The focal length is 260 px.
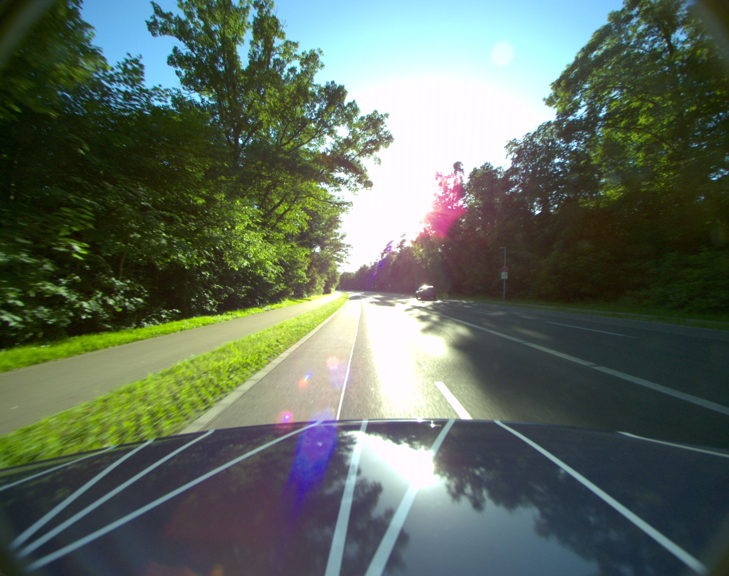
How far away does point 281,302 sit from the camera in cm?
2475

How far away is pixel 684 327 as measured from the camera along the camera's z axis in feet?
27.9

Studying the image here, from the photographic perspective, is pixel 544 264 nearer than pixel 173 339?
No

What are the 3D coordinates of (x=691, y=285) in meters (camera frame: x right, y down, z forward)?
(15.41, -0.27, 12.13)

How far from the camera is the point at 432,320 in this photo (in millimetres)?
12292

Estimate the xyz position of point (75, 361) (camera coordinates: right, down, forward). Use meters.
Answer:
(-7.05, 1.71, 6.22)

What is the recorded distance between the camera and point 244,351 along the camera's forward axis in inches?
270

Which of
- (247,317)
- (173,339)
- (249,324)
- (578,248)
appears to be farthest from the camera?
(578,248)

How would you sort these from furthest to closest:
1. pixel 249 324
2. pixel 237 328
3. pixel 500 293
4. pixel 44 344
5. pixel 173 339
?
pixel 500 293 > pixel 249 324 > pixel 237 328 > pixel 173 339 > pixel 44 344

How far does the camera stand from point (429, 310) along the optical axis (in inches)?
678

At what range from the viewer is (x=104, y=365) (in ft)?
19.3

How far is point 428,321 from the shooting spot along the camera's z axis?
1213 cm

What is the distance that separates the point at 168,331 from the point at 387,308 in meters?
14.0

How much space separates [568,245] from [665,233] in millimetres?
5135

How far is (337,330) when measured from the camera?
10.5 meters

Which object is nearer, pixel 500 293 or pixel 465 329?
pixel 465 329

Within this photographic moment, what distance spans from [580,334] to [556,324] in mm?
2149

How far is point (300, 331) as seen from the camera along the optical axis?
1005 cm

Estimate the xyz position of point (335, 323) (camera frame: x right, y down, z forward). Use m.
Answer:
(-1.48, 1.61, 12.49)

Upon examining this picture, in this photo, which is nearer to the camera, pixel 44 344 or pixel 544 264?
pixel 44 344

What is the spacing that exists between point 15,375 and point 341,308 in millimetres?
17694

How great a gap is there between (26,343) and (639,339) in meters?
16.1

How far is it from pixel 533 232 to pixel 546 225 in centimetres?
233
